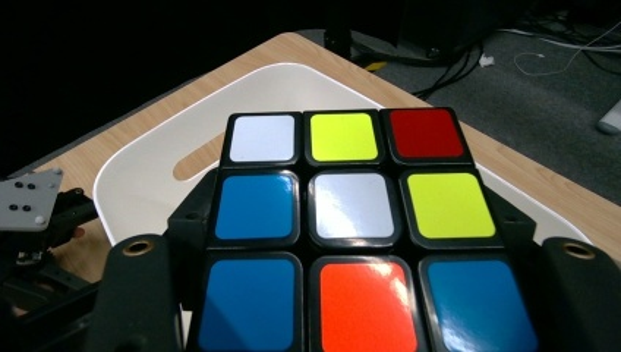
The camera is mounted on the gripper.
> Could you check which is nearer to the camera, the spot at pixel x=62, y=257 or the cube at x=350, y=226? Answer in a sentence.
In the comparison between the spot at pixel x=62, y=257 and the cube at x=350, y=226, the closer to the camera is the cube at x=350, y=226.
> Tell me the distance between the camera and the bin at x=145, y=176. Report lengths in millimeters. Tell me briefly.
The bin at x=145, y=176 lies at roughly 240mm from the camera.
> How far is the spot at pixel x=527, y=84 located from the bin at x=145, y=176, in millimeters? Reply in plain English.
Straight-line distance, the spot at pixel x=527, y=84 to the bin at x=145, y=176: 1580mm.
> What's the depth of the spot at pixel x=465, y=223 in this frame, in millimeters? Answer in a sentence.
The spot at pixel x=465, y=223 has a depth from the camera of 69mm.
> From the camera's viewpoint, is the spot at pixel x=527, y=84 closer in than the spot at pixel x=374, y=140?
no
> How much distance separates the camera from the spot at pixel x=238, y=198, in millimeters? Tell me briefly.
The spot at pixel x=238, y=198 is at a depth of 73mm.
